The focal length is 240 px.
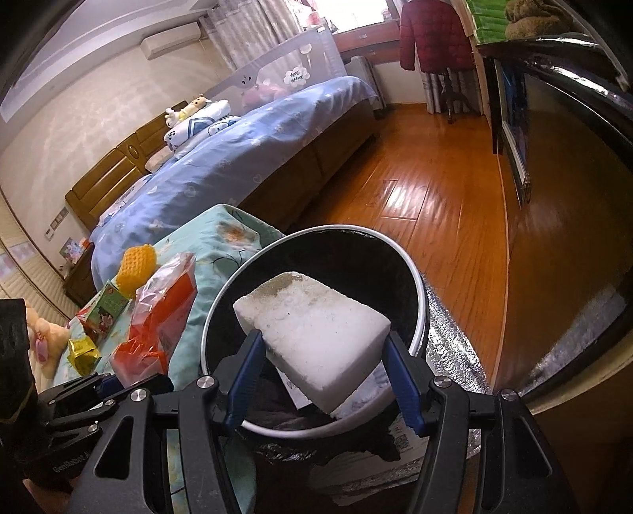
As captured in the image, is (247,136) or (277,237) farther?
(247,136)

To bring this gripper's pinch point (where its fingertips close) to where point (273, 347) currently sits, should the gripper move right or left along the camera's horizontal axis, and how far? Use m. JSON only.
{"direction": "left", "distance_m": 0.022}

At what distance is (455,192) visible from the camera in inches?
35.65

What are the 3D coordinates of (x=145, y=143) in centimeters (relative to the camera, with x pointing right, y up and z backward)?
(-181.2, 133.6, -178.6)

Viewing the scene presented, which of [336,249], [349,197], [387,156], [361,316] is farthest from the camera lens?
[387,156]

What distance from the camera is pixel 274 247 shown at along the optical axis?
26.4 centimetres

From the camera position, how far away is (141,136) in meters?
1.730

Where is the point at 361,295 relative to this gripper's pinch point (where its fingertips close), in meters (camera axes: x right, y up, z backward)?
(0.040, 0.013, -0.117)

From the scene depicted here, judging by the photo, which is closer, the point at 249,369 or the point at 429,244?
the point at 249,369

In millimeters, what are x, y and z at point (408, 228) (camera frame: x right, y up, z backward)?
(329, 165, -867)

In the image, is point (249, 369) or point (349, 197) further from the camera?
point (349, 197)

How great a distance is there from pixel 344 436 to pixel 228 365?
93 millimetres

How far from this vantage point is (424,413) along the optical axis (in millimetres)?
64

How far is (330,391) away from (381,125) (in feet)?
6.817

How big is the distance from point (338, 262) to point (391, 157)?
4.175 feet

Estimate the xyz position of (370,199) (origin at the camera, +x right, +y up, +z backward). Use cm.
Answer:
(22.5, 33.0, -106.7)

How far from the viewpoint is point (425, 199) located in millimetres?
936

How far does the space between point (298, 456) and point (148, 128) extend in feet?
9.610

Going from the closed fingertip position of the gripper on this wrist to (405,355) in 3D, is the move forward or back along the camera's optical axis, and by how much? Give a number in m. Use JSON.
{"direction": "back", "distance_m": 0.039}

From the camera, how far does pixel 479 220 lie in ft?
2.495

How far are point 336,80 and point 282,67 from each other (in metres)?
0.636

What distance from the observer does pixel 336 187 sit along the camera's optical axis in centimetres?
124.0

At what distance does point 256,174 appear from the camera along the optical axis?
2.615 ft

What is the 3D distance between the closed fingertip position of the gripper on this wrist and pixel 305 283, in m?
0.032

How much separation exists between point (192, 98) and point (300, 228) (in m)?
2.552

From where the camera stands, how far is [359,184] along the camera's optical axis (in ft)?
3.906

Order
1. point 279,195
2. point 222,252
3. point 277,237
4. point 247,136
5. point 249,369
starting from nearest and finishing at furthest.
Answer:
point 249,369
point 222,252
point 277,237
point 247,136
point 279,195
